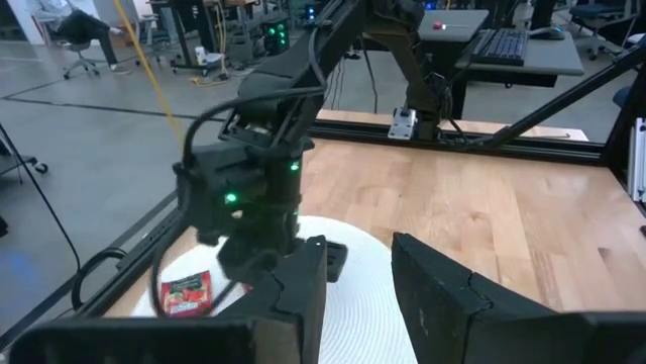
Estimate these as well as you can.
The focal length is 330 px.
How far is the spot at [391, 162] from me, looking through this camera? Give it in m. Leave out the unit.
0.711

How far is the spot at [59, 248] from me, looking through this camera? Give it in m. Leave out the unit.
1.889

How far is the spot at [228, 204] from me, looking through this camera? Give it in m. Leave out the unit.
0.286

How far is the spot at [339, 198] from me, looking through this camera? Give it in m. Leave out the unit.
0.618

